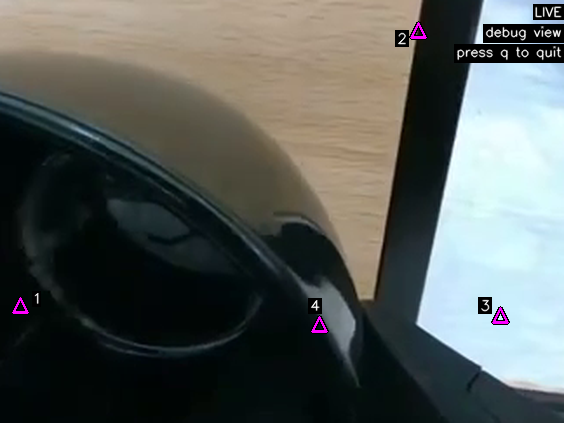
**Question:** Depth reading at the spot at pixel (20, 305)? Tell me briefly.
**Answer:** The depth is 136 mm.

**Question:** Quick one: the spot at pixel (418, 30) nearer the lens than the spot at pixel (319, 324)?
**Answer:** no

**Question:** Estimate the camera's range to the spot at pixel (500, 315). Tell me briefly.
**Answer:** Looks like 337 mm.

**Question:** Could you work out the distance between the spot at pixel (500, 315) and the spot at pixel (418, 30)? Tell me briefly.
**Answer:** I'd say 244 mm.

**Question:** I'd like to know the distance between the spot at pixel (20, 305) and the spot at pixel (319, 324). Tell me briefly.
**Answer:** Close to 90 mm.

